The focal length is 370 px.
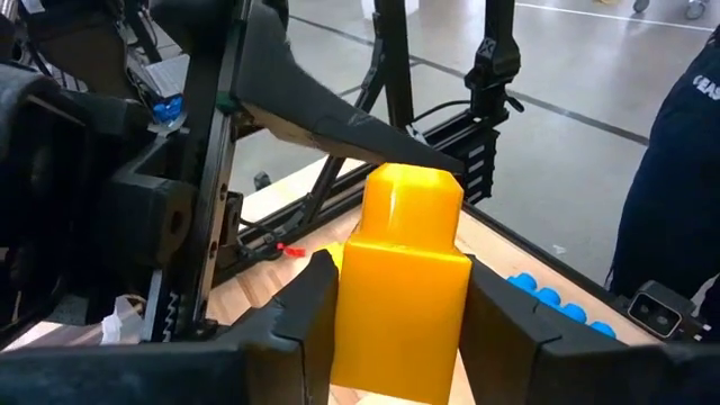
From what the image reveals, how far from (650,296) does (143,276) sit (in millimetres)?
481

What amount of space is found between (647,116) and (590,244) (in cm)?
119.2

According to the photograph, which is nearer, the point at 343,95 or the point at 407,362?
the point at 407,362

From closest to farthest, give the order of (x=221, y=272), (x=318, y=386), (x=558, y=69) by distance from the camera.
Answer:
(x=318, y=386)
(x=221, y=272)
(x=558, y=69)

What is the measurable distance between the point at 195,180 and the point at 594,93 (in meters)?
2.919

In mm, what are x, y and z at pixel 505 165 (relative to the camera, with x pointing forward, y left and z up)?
(2009, -787, 221)

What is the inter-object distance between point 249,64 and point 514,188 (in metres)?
1.943

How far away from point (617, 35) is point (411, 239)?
3.937m

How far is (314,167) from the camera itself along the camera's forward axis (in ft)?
2.509

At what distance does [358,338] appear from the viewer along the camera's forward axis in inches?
3.53

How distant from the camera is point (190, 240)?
4.62 inches

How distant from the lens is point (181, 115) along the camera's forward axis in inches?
4.65

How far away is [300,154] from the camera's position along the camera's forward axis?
2.385 m

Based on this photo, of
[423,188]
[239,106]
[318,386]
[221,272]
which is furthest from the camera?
[221,272]

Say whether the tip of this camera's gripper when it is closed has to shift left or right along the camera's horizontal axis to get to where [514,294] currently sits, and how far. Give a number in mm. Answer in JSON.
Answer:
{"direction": "right", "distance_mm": 22}

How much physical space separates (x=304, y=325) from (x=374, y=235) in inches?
1.39

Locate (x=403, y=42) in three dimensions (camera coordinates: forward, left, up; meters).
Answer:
(0.550, -0.061, 0.248)

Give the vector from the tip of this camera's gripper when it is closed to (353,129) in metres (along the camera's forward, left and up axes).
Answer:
(0.005, 0.013, 0.043)

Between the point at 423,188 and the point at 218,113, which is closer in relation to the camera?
the point at 423,188

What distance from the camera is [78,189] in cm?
9.2

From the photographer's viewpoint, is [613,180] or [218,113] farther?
[613,180]

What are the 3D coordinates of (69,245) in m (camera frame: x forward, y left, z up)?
(0.093, 0.076, -0.010)

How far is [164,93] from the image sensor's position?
97.6 centimetres

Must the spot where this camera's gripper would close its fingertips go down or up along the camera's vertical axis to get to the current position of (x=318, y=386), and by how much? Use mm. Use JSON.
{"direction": "down", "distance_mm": 17}

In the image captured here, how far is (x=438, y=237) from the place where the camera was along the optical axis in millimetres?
92

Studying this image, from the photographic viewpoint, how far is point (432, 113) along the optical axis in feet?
2.793

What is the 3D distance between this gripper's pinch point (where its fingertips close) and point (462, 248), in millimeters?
465
